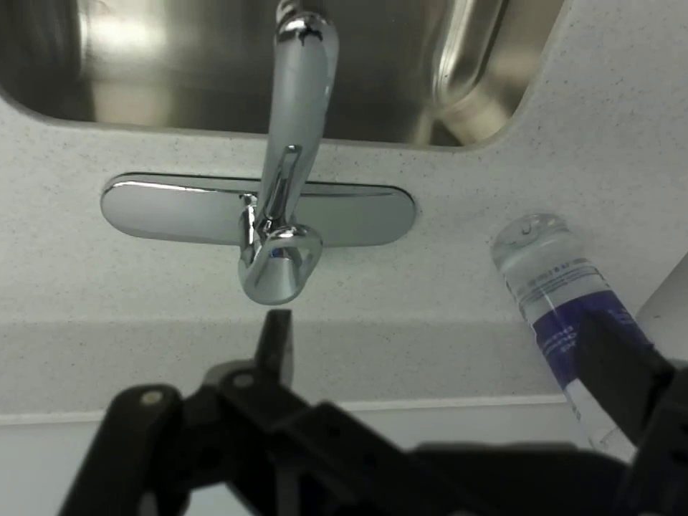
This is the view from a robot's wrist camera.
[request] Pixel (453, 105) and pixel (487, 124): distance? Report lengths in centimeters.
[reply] 7.2 cm
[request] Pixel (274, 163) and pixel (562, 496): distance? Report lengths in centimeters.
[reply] 21.4 cm
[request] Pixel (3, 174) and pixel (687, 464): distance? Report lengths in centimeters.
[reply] 43.1 cm
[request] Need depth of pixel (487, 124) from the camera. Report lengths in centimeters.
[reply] 45.2 cm
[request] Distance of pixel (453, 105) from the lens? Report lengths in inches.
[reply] 20.2 in
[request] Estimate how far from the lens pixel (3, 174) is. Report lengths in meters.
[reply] 0.377 m
